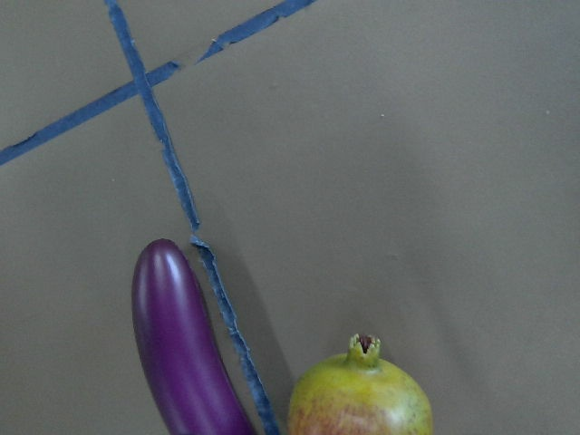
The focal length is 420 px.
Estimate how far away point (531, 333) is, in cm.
23.4
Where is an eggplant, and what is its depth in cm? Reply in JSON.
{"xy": [190, 385], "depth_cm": 23.6}
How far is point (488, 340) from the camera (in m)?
0.239
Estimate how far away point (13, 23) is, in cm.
30.5
